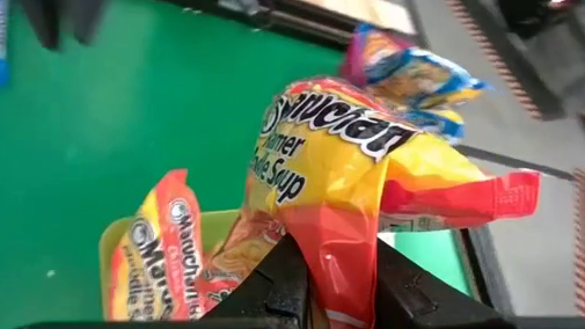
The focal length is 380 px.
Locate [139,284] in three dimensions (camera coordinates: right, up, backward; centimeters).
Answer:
(-9.4, -7.4, -23.0)

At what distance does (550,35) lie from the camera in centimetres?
310.1

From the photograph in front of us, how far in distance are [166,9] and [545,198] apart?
7.459ft

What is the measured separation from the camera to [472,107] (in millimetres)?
2257

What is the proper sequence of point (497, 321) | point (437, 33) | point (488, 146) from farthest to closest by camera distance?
point (437, 33) > point (488, 146) > point (497, 321)

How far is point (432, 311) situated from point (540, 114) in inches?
118.72

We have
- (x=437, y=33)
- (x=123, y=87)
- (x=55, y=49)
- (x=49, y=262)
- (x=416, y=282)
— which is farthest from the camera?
(x=437, y=33)

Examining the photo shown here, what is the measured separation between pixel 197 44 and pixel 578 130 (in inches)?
120.25

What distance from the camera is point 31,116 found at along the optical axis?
13.73 inches

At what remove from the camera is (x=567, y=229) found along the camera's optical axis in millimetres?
2002

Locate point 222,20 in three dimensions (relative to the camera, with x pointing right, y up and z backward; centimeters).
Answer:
(-9.4, 19.5, -51.8)

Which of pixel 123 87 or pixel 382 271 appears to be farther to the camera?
pixel 123 87

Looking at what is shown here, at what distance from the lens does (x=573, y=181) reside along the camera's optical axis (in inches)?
89.65

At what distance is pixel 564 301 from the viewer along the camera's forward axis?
1720 millimetres

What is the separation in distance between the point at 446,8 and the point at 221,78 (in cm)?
284.9

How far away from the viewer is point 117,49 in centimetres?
42.5

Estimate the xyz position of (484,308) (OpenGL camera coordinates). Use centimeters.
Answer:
(3.1, -2.4, -6.0)

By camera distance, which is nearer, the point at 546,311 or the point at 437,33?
the point at 546,311

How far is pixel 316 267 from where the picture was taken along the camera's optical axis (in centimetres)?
7.6

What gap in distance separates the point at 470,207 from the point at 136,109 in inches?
14.92

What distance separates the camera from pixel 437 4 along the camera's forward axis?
9.165 feet

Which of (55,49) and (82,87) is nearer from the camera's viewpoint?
(55,49)

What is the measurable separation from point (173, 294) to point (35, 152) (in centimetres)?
21.5
